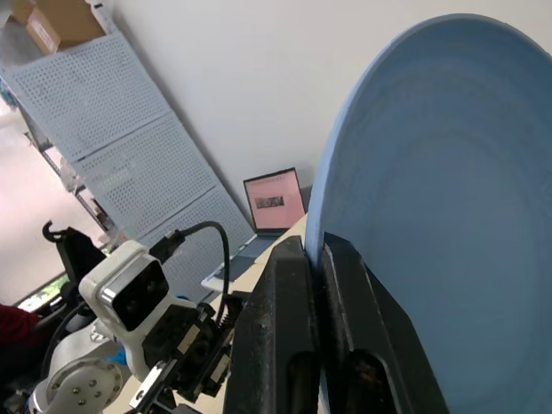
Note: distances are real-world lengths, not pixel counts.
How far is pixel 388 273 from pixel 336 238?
5.0cm

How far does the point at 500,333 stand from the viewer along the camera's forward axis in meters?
0.15

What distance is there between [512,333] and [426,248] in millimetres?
60

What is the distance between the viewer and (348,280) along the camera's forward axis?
0.07m

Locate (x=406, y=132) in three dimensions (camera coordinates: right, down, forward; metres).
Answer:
(0.050, -0.028, 0.134)

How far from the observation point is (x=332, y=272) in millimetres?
75

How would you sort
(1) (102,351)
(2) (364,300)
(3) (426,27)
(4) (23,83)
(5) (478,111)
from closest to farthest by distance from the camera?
1. (2) (364,300)
2. (3) (426,27)
3. (5) (478,111)
4. (1) (102,351)
5. (4) (23,83)

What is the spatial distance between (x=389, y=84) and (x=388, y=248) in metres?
0.06

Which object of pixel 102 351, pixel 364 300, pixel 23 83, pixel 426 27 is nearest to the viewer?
pixel 364 300

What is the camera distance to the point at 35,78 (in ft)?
3.72

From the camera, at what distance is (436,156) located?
143 mm

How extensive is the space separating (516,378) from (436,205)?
0.08m

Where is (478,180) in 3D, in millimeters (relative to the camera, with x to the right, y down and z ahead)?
(89, -12, 154)

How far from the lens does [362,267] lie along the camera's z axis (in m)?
0.08

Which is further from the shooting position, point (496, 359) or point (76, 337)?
point (76, 337)

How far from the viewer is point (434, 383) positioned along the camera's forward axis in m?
0.06

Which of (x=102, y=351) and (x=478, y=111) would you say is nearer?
(x=478, y=111)

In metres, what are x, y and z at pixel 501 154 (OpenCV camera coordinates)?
(0.103, -0.024, 0.159)

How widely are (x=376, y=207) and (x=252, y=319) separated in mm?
75

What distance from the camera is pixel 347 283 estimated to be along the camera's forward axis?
0.07 metres

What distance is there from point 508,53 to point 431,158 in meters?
0.05

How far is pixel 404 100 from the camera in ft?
0.42

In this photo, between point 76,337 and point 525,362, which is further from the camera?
point 76,337
